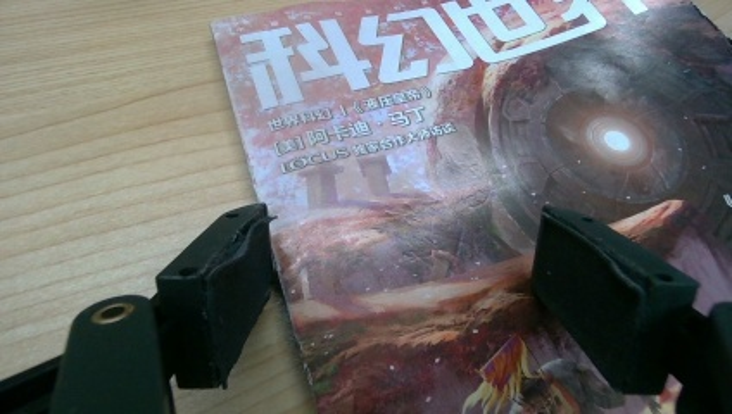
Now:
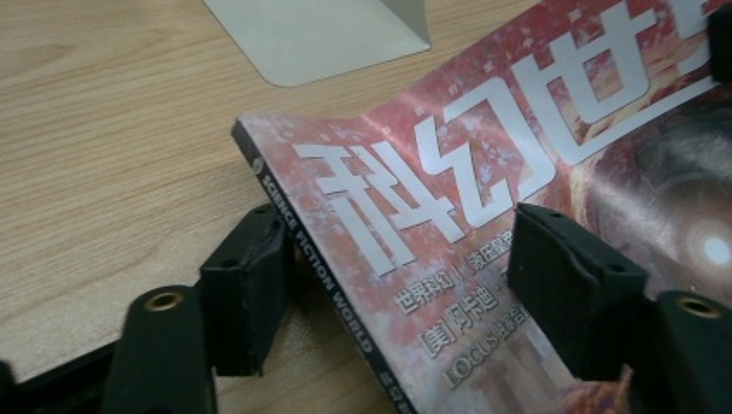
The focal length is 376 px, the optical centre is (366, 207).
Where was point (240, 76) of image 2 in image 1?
out of view
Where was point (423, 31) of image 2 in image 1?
out of view
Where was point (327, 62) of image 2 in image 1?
out of view
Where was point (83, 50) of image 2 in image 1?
out of view
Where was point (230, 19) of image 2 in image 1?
out of view
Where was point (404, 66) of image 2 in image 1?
out of view
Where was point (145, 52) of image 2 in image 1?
out of view
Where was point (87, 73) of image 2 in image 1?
out of view
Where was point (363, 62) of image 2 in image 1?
out of view
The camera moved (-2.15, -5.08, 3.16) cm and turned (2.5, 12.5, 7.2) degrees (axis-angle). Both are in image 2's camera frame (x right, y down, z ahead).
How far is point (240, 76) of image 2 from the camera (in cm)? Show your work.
In image 1: out of view, so can't triangulate
Depth: about 14.6 cm
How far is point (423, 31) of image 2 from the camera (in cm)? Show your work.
In image 1: out of view, so can't triangulate
Depth: about 18.4 cm
